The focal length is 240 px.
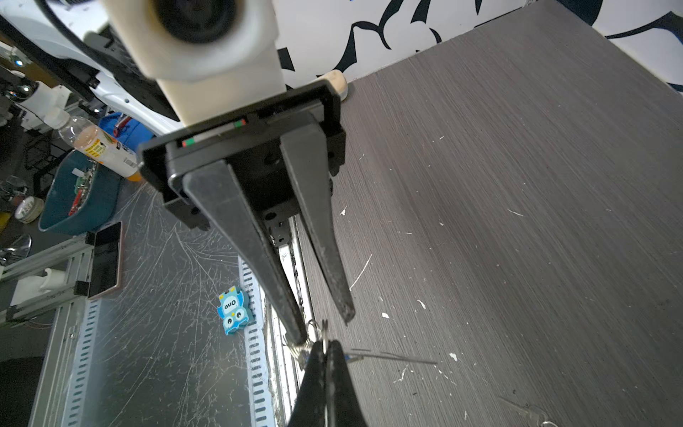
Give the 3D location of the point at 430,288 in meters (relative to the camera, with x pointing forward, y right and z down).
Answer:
(0.385, 0.169, 0.110)

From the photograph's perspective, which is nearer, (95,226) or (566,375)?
(566,375)

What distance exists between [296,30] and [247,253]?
1.994 feet

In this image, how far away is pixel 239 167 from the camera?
11.5 cm

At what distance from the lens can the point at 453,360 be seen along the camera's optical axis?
1.124 ft

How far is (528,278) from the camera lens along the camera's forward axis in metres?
0.36

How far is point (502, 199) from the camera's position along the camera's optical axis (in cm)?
41.1

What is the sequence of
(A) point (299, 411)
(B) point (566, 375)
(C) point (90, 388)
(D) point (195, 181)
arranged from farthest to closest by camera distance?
(C) point (90, 388)
(B) point (566, 375)
(D) point (195, 181)
(A) point (299, 411)

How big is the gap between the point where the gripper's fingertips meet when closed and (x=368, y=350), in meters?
0.32

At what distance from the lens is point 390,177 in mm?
479

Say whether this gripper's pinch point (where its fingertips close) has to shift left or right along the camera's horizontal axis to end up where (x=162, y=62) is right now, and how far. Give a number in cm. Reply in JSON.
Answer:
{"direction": "left", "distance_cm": 4.2}

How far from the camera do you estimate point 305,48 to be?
58.5 cm

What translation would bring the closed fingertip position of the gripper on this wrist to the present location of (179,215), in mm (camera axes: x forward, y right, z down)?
(21, -70, -51)

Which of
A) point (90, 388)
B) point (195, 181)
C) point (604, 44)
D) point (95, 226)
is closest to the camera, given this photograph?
point (195, 181)

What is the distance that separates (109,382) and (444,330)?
0.61m

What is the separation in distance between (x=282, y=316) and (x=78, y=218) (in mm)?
712

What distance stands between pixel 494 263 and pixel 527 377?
0.469ft

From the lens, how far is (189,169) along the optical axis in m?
0.10

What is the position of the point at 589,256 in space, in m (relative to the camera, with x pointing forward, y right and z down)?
(0.353, 0.391, 0.055)

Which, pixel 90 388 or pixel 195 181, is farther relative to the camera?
pixel 90 388

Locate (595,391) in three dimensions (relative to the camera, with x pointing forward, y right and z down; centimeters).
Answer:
(29.8, 33.8, 20.5)

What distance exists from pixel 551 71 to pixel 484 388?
575 millimetres

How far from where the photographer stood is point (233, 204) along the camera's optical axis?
4.19 inches

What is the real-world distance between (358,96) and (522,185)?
384 millimetres

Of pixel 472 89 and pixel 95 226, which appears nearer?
pixel 472 89

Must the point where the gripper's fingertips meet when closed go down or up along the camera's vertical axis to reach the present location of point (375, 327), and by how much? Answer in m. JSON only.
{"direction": "down", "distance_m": 0.117}

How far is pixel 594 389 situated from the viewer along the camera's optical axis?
0.30m
